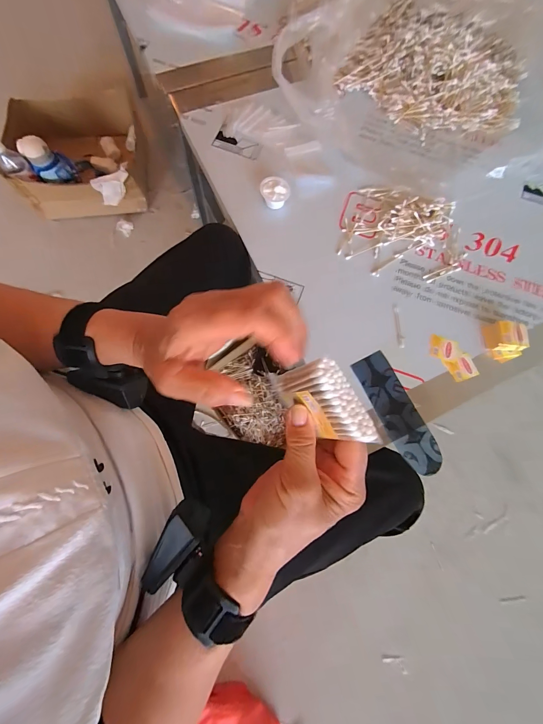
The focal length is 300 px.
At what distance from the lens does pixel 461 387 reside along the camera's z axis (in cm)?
47.6

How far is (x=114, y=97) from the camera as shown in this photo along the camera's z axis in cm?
101.2

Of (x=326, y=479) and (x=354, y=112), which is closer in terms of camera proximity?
(x=326, y=479)

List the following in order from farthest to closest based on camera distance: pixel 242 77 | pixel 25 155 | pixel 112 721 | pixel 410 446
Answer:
pixel 25 155, pixel 242 77, pixel 410 446, pixel 112 721

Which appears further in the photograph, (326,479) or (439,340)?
(439,340)

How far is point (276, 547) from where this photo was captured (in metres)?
0.199

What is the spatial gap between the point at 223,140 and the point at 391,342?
50.1 centimetres

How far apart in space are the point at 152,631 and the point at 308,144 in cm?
73.2

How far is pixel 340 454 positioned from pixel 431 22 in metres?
0.881

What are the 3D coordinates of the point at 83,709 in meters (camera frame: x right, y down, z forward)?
(-0.087, 0.161, 0.140)

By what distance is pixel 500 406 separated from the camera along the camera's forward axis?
86.4 cm

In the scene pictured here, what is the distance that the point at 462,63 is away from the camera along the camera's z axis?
0.586 metres

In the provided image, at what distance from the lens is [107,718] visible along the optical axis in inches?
7.66

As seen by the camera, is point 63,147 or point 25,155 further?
point 63,147

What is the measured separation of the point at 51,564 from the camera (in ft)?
0.496

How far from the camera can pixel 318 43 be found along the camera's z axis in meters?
0.564

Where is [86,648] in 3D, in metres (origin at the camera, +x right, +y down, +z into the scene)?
(-0.092, 0.143, 0.150)

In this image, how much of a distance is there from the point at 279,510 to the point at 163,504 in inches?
5.52

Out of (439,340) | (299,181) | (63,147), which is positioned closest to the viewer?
(439,340)

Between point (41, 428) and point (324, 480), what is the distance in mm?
184

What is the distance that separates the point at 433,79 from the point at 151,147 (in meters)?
1.021

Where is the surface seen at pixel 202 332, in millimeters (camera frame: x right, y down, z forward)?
(-42, -18, 182)

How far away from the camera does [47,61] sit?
0.881 metres
